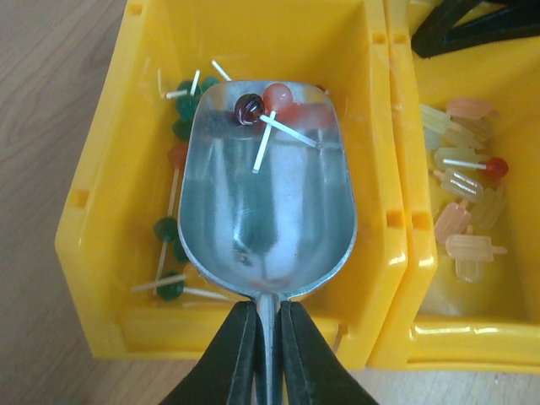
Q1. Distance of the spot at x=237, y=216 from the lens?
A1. 0.120 meters

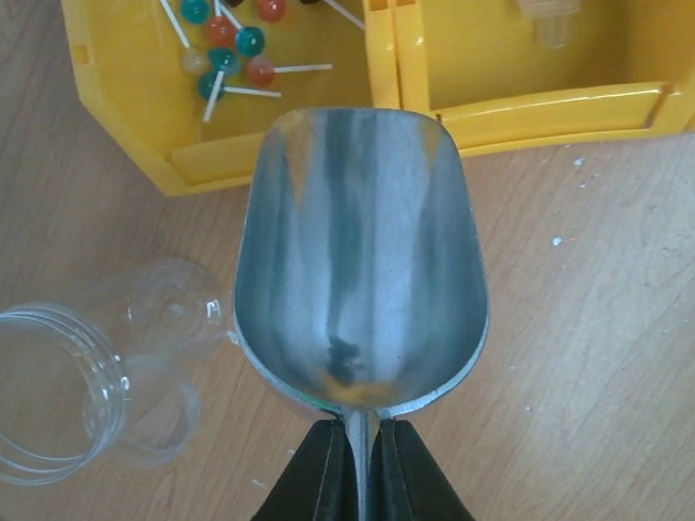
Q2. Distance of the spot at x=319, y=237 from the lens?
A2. 0.133 meters

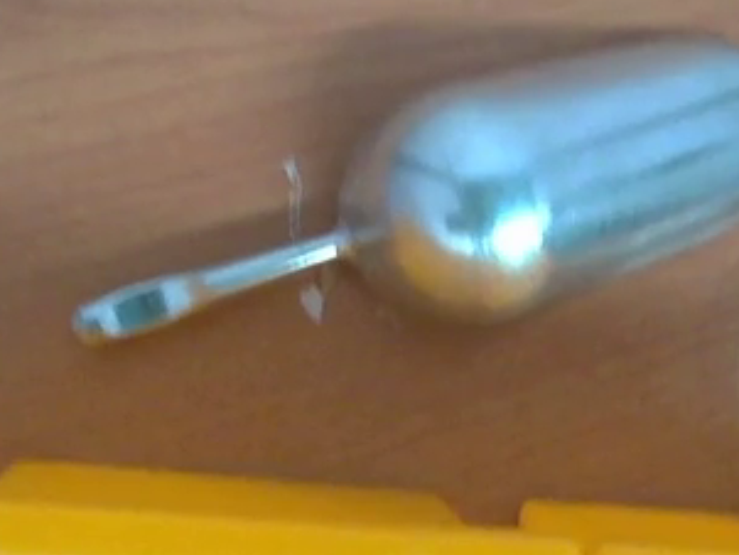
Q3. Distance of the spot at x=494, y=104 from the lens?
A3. 0.214 meters

